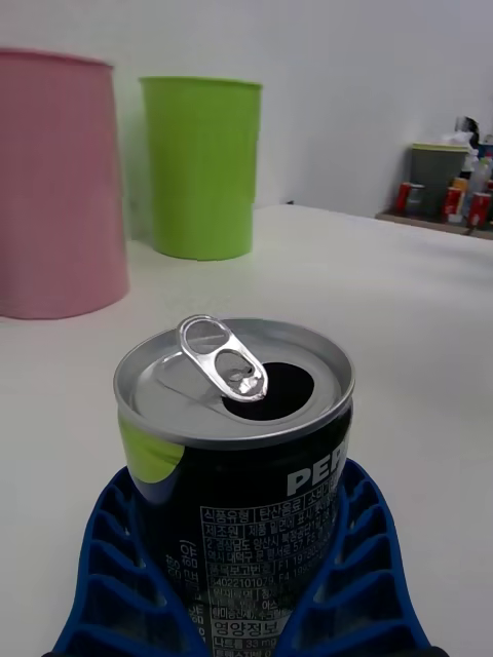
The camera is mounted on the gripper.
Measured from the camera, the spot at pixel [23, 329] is 38.1 cm away.
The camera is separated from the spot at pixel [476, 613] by 16.3 cm.
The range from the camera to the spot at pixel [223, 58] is 66.0 cm.
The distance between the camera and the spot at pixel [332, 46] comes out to 88.5 cm.
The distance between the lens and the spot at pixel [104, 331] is 38.3 cm.
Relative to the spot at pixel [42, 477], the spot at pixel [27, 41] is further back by 21.4 cm.
